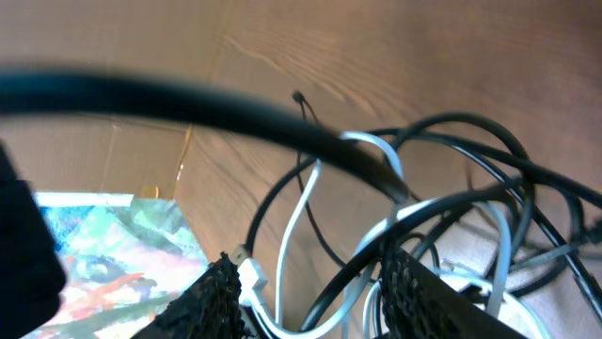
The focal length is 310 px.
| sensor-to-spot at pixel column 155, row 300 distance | 1.060m |
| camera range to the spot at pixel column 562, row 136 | 0.256m |
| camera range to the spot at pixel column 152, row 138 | 0.773m |
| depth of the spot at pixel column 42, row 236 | 0.114m |
